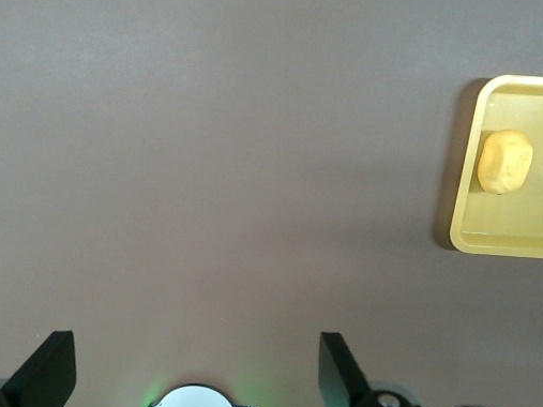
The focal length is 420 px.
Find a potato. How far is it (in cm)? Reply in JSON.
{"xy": [503, 161], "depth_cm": 57.2}
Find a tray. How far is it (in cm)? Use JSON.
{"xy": [510, 239], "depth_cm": 63.3}
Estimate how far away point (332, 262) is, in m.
0.661
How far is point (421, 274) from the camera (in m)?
0.657
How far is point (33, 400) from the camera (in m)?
0.119
